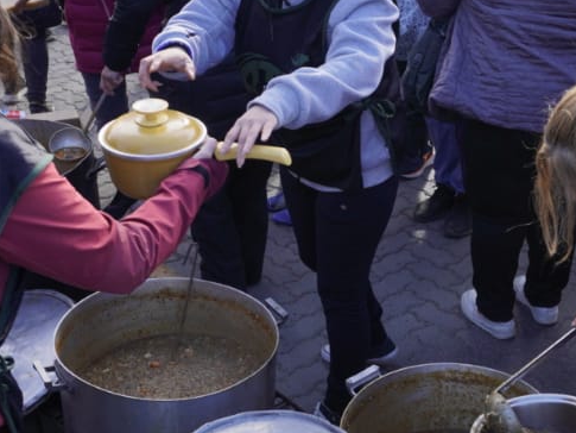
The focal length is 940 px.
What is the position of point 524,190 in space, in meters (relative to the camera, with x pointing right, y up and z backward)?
(0.96, 0.10, -3.74)

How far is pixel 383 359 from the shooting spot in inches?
155

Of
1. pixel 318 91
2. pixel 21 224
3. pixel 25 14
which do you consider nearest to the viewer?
pixel 21 224

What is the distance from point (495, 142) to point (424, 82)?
0.89 metres

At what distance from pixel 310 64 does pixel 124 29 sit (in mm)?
1384

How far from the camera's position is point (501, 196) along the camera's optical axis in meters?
3.78

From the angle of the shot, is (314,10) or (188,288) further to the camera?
(188,288)

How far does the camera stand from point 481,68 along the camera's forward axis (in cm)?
362

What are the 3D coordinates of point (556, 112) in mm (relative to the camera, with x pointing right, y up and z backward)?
(627, 242, -2161)

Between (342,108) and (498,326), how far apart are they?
1.71 m

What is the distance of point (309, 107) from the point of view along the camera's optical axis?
261cm

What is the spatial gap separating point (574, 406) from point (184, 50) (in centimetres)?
160

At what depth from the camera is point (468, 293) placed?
14.2 feet

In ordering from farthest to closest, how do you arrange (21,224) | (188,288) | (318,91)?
1. (188,288)
2. (318,91)
3. (21,224)

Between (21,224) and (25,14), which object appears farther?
(25,14)

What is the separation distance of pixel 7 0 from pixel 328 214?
146 cm

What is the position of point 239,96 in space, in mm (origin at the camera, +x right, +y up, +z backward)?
(-184, 468, -3796)

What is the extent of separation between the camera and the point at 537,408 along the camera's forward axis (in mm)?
2809

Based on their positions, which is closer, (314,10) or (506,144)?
(314,10)

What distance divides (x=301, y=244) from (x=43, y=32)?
322cm

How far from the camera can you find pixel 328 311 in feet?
11.1

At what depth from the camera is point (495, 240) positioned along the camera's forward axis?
3.89 meters

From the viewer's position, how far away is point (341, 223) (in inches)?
122
